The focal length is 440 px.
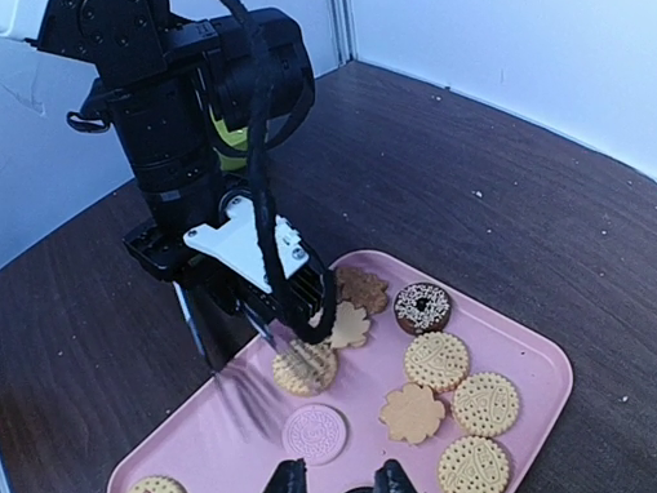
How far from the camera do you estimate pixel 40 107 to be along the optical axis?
46.5cm

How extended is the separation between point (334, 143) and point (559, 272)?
309 millimetres

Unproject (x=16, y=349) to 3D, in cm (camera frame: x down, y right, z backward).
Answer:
(10.8, -32.7, -36.9)

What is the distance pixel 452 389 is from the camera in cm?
29.3

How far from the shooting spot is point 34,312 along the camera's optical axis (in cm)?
40.2

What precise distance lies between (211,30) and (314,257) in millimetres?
151

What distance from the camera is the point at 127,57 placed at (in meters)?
0.20

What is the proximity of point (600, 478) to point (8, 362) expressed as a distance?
0.53m

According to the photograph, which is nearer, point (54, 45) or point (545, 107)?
point (54, 45)

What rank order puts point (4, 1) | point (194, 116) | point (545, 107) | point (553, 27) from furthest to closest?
point (545, 107)
point (553, 27)
point (194, 116)
point (4, 1)

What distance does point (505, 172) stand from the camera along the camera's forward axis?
459mm

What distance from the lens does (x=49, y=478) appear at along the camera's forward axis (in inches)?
10.78

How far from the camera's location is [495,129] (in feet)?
1.71

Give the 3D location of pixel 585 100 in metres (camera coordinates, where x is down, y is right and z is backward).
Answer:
(-0.185, 0.325, -0.468)

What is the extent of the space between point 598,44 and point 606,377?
1.244 ft

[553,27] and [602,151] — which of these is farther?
[602,151]

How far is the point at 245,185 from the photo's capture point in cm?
32.2

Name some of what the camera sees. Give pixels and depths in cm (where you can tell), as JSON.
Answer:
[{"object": "sprinkled ring", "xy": [424, 309]}, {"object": "pink tray", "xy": [532, 371], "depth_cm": 29.4}, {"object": "pink disc", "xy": [318, 432], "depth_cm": 28.4}]
